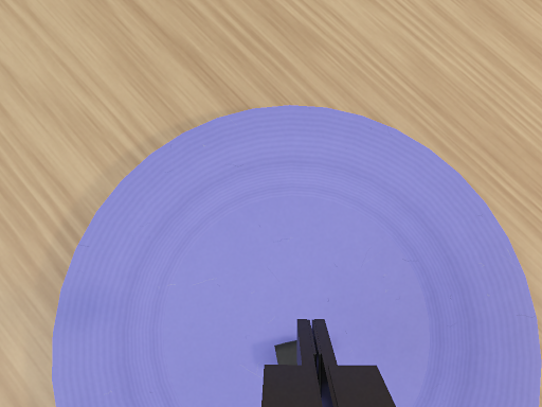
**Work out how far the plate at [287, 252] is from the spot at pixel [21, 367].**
about 16.4 centimeters

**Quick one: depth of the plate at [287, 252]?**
about 23.6 centimeters

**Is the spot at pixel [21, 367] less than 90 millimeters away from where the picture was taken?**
no

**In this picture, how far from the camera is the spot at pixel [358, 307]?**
about 22.9 centimeters

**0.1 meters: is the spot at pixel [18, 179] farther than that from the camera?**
yes

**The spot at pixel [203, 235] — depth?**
about 23.7 centimeters

